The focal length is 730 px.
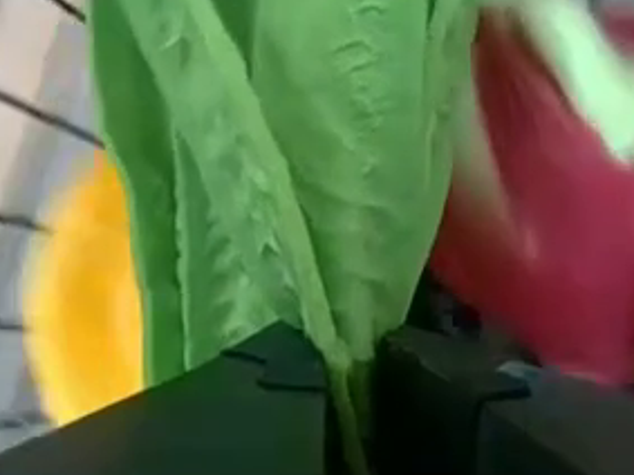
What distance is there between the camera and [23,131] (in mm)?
274

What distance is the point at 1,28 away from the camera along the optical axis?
28.1 cm

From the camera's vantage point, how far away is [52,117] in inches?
10.77

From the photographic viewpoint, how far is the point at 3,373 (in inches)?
10.50

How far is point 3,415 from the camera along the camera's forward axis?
0.871 feet

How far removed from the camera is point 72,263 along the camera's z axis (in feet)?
0.59

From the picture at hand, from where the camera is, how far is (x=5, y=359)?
0.27m

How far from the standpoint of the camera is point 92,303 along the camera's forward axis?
18.0 centimetres
